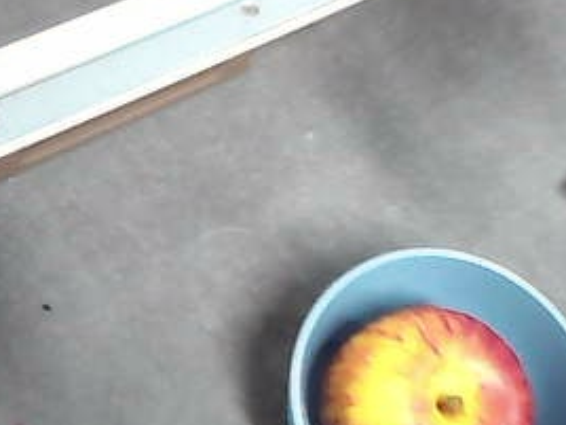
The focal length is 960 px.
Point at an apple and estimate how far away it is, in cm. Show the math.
Position in the image: (425, 394)
Edge pixels: (322, 404), (533, 404)
Span in the image = 533 - 322 = 211 px
Physical span ≈ 7.7 cm
Depth = focal length · physical span / span in the image = 960 · 7.7 / 211 = 35.0 cm
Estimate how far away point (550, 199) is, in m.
0.46
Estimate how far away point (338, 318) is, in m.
0.37
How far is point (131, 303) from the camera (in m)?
0.39
